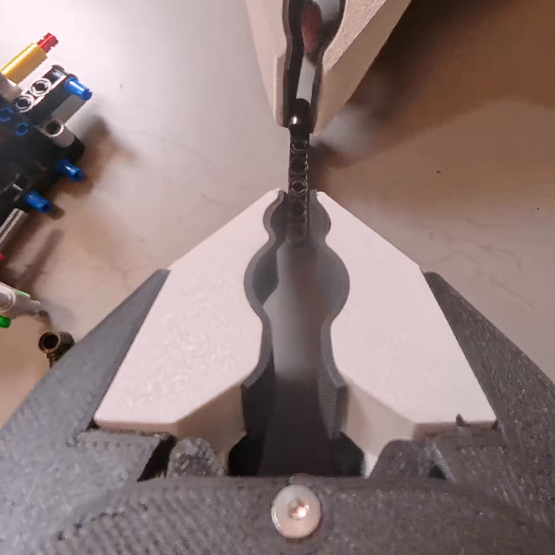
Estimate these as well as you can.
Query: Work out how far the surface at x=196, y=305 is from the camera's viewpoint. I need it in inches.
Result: 3.5 in.
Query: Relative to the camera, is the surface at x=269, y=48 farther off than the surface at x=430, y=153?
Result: No.
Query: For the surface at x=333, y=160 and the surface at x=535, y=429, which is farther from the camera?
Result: The surface at x=333, y=160.
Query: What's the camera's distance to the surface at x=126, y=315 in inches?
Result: 3.4 in.
